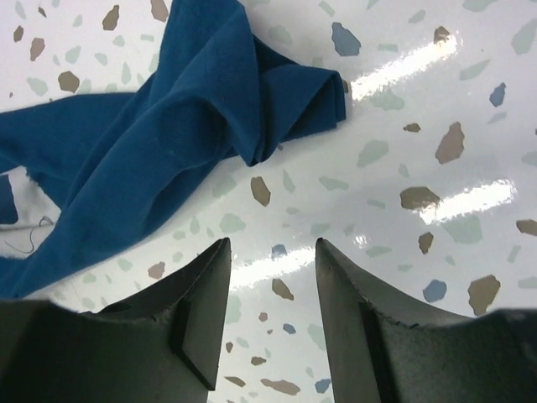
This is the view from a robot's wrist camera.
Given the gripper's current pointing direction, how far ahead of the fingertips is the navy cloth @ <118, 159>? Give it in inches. 2.5
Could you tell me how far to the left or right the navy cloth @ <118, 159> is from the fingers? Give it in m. left: 0.091
